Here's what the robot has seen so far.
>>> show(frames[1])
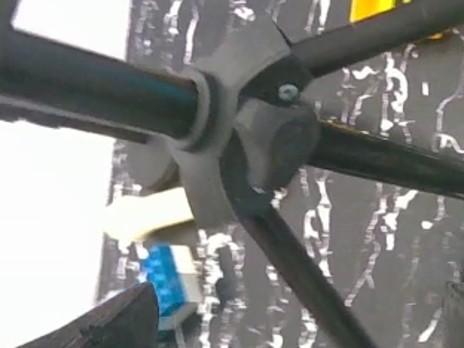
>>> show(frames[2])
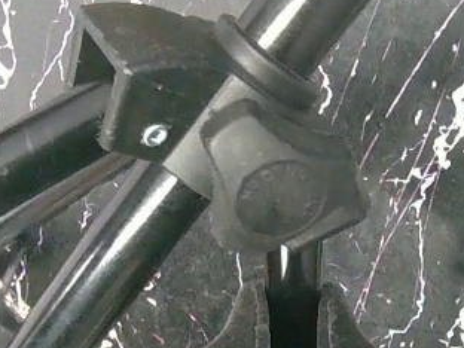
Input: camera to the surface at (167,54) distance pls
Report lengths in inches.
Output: approximately 3.7 in
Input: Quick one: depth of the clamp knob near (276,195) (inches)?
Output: approximately 3.9 in
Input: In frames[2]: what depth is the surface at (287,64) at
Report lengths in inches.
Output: approximately 3.9 in
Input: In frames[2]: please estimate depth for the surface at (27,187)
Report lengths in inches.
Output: approximately 4.3 in
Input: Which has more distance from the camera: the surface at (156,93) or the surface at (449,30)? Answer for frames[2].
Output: the surface at (449,30)
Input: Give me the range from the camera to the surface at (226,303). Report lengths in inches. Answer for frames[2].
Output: approximately 10.4 in
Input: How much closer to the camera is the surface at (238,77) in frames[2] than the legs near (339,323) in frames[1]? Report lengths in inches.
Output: 4.5 in
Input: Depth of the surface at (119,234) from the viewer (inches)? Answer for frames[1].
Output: approximately 25.3 in
